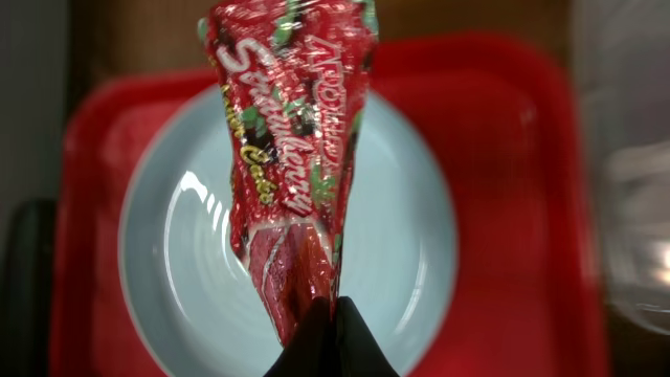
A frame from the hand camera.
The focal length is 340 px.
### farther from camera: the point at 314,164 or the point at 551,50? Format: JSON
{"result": "point at 551,50"}

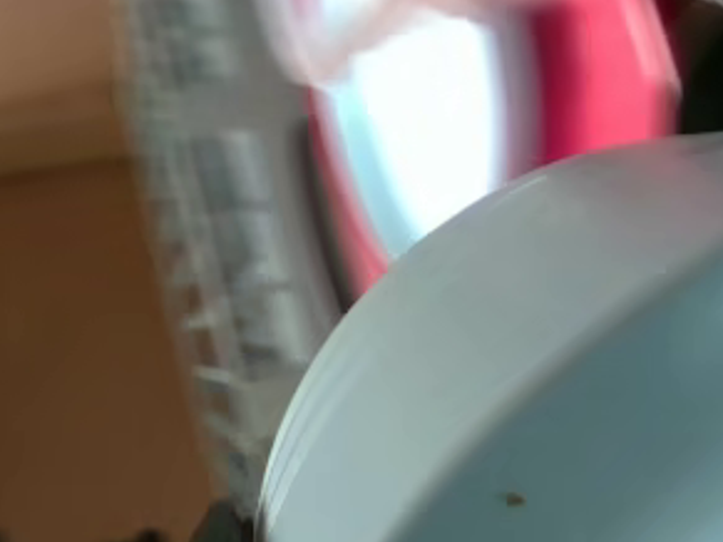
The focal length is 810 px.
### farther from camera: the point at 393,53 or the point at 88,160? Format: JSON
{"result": "point at 88,160"}

